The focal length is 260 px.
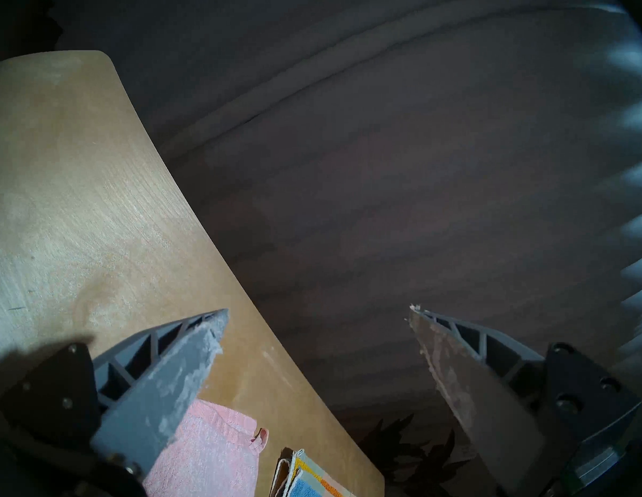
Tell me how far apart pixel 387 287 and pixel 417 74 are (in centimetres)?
72.7

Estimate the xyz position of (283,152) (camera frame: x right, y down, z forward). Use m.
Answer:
(-0.123, -0.314, 0.841)

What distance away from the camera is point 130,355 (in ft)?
0.22

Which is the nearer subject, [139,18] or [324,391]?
[139,18]

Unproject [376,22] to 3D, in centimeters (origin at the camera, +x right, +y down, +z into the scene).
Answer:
(14.9, -61.7, 61.4)

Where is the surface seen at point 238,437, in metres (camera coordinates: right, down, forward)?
(-0.096, 0.220, 0.278)

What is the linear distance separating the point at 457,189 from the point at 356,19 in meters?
0.59

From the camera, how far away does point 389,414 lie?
53.58 inches

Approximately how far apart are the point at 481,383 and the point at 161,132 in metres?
1.08

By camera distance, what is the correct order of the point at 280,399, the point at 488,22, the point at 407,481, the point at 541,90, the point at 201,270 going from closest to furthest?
the point at 201,270
the point at 280,399
the point at 488,22
the point at 541,90
the point at 407,481

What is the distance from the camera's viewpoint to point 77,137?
0.706 feet

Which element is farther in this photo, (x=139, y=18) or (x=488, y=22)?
(x=139, y=18)

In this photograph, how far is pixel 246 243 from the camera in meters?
1.03

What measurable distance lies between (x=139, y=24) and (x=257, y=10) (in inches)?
17.27

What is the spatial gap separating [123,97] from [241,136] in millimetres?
582

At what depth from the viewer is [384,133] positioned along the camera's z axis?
30.21 inches

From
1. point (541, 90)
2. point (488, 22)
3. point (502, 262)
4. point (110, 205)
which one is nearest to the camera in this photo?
point (110, 205)

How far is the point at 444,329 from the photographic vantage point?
0.287ft

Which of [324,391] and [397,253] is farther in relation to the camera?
[324,391]

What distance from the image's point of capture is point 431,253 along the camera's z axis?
914 mm

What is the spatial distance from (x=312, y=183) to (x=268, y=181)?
6.15 inches

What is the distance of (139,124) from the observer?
29.7 cm

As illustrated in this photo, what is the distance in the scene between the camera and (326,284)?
1.05m
